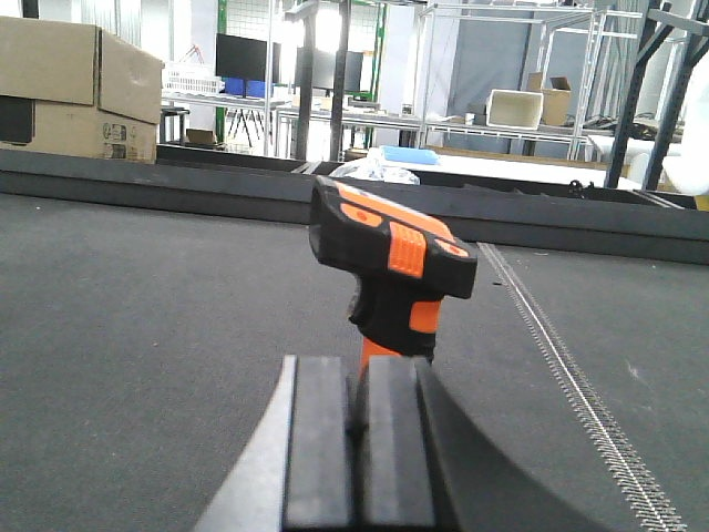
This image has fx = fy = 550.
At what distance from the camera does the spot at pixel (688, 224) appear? 89 centimeters
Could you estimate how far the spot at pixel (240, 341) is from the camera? 51 centimeters
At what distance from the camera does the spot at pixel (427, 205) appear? 92 centimeters
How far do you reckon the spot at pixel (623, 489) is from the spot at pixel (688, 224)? 67 centimeters
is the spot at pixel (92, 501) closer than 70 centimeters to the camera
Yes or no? Yes
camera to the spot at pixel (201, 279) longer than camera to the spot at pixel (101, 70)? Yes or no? No
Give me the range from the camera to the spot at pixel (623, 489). 36 centimeters
